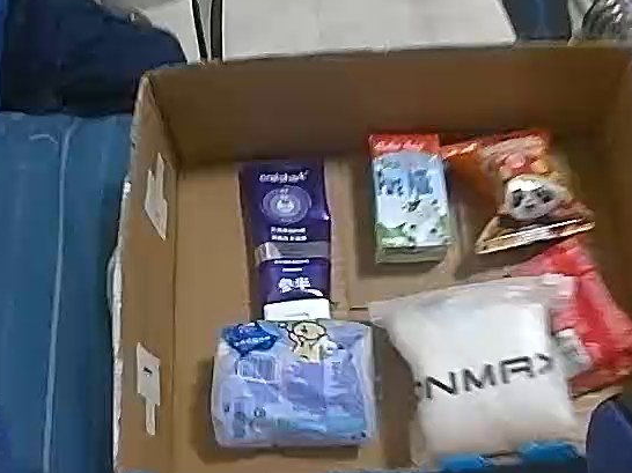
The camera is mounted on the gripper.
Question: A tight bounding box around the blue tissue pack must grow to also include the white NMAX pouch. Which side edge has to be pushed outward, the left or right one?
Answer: right

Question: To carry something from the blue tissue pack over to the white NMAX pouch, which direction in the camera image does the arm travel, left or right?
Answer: right

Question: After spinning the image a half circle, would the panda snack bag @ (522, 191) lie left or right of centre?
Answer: left

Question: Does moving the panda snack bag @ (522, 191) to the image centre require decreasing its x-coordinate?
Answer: yes

